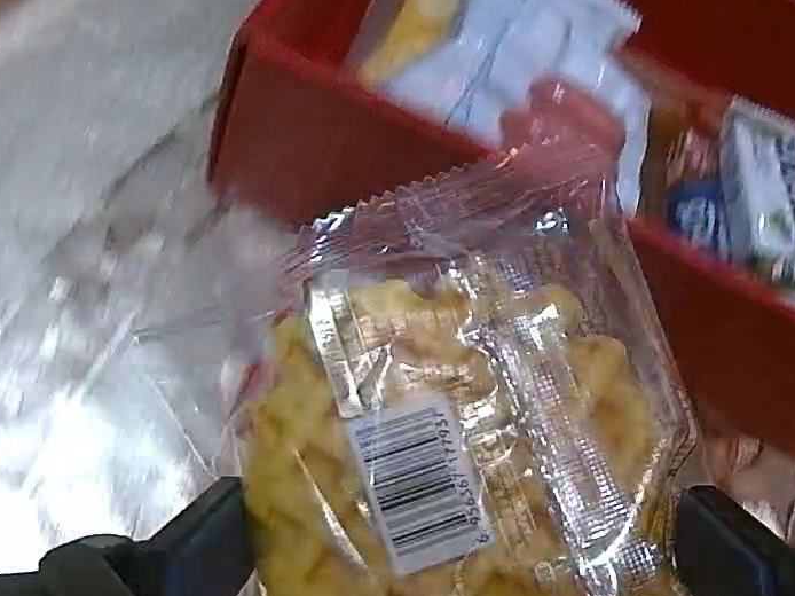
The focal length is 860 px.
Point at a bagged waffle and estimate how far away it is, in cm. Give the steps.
Position in the image: (462, 431)
Edge pixels: (251, 522), (682, 392)
Apparent size = √((682 - 251)² + (522 - 392)²) = 450 px
Physical size ≈ 7.6 cm
Distance = focal length × physical size / apparent size = 860 × 7.6 / 450 = 14.5 cm
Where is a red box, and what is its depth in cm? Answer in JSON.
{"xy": [302, 141], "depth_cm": 23.2}
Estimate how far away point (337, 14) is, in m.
0.294
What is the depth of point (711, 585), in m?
0.117
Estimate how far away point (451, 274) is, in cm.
14.6
